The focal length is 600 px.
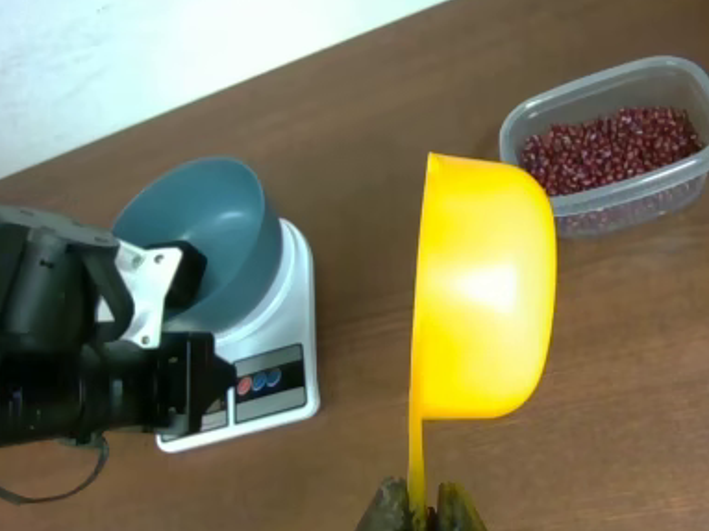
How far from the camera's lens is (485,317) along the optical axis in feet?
0.355

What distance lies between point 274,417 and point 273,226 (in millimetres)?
158

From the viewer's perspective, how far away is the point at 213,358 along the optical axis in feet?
1.398

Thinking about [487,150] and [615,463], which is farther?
[487,150]

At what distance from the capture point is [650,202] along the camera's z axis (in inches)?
16.77

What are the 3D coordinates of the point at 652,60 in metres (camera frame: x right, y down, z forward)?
(0.230, -0.159, 0.444)

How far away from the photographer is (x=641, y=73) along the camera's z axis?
1.478 feet

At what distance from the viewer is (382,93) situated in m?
0.685

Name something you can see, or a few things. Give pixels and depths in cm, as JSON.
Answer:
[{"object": "scoop", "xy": [480, 291], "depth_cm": 10.8}, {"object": "scale", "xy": [267, 382], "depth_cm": 51.5}]

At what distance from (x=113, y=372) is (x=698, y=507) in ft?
1.204

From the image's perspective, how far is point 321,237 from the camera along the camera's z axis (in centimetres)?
60.4

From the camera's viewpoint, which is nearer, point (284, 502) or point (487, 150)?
point (284, 502)

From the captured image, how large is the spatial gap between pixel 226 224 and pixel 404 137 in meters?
0.200

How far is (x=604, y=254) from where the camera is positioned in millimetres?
461

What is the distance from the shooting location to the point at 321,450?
480 mm

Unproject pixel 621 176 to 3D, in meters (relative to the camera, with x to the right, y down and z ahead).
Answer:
(0.205, -0.068, 0.442)

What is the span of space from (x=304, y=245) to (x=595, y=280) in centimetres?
26.7

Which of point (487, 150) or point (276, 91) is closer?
point (487, 150)
